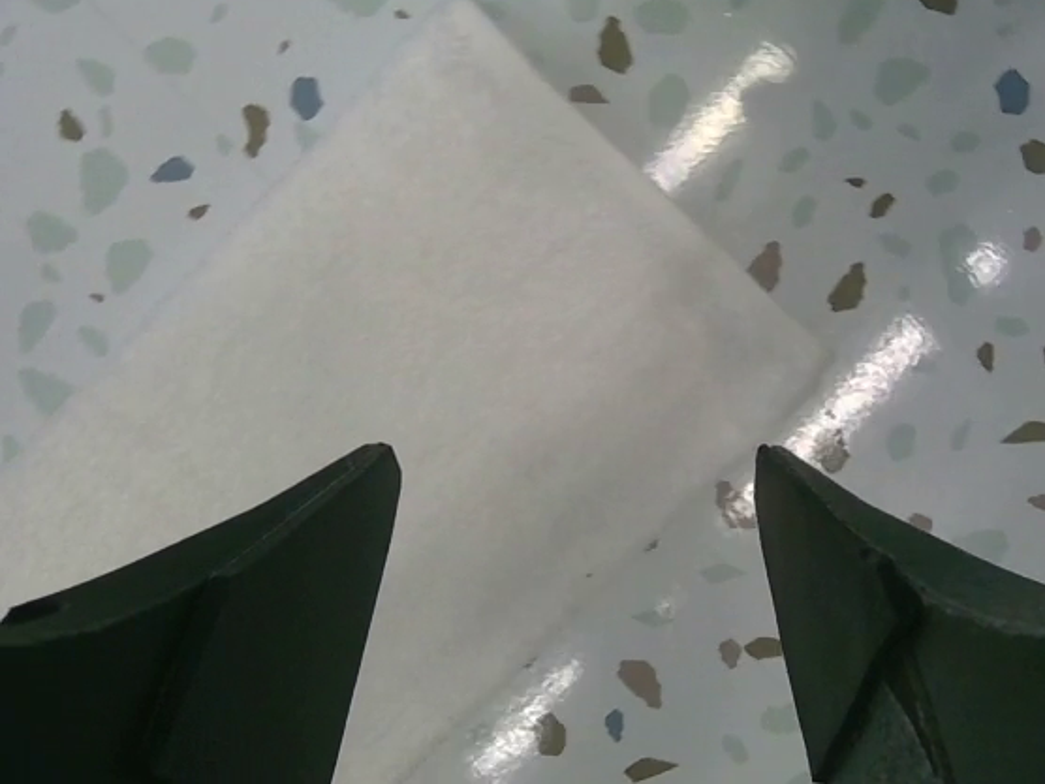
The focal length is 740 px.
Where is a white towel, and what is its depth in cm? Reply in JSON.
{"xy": [470, 352], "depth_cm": 26.5}
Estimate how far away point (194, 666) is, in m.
0.07
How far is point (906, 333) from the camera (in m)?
0.26
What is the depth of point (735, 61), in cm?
25.9
